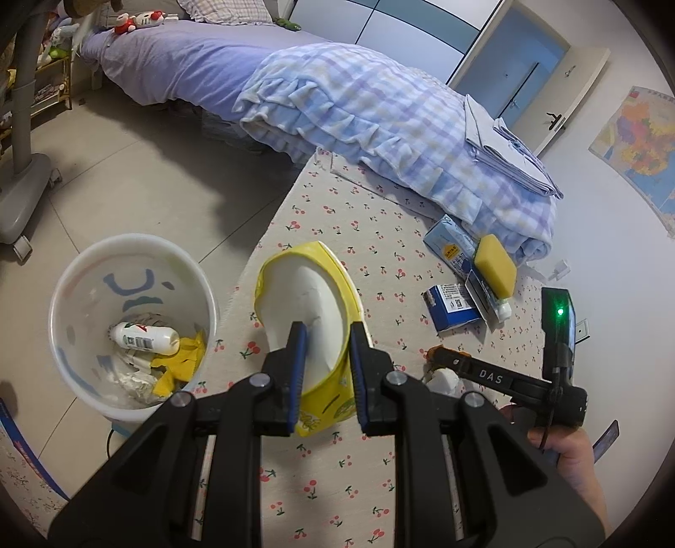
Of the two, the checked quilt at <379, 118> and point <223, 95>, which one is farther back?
point <223, 95>

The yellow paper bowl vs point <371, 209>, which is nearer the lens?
yellow paper bowl

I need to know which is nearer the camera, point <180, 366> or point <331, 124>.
point <180, 366>

